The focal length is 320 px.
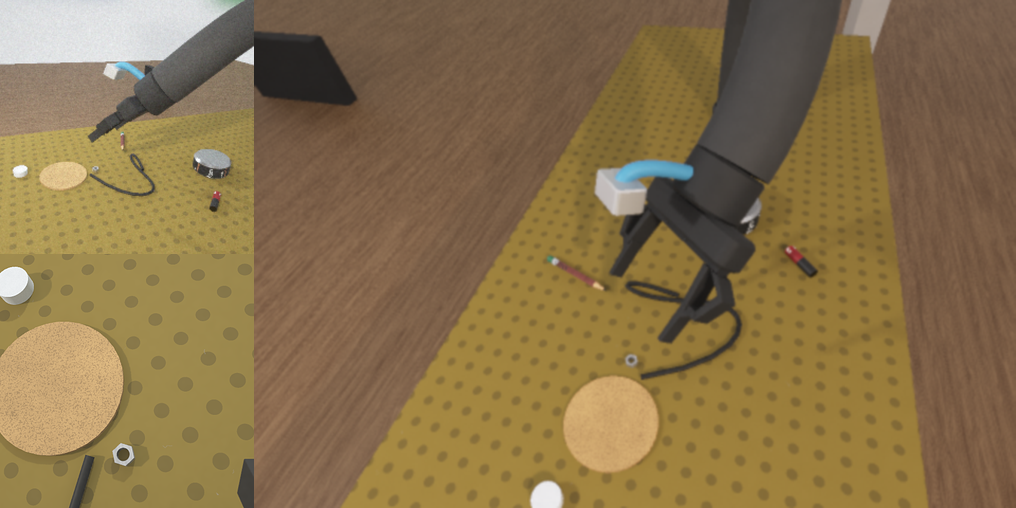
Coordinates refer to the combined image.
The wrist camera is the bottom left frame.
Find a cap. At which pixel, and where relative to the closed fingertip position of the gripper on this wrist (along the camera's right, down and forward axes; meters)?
[14, 285], offset (-0.078, -0.110, 0.144)

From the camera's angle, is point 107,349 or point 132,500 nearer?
point 132,500

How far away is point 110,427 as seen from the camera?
0.219 meters

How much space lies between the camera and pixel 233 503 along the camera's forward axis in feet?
0.632

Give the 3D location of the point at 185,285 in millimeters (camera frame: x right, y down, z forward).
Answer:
(45, -74, 246)

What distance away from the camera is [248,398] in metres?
0.211

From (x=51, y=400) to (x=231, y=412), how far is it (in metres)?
0.125

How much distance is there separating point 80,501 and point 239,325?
0.163 metres

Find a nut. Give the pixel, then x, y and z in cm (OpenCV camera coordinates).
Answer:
(117, 451), at (-0.6, 4.6, 20.7)

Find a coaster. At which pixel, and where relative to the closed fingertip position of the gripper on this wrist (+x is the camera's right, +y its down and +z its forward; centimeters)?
[56,388], offset (-3.9, -2.9, 11.9)

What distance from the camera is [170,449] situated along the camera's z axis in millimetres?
208

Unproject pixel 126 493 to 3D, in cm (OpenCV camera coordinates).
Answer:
(0.0, 7.2, 20.4)

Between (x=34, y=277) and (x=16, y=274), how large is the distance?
1.6 centimetres

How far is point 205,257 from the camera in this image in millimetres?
251

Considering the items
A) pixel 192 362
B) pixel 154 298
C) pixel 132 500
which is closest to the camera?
pixel 132 500

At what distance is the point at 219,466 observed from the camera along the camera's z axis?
7.89 inches

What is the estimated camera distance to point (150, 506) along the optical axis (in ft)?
0.652

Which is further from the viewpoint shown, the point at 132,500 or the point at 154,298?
the point at 154,298

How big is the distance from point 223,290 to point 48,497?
194 millimetres

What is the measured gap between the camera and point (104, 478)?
208 millimetres
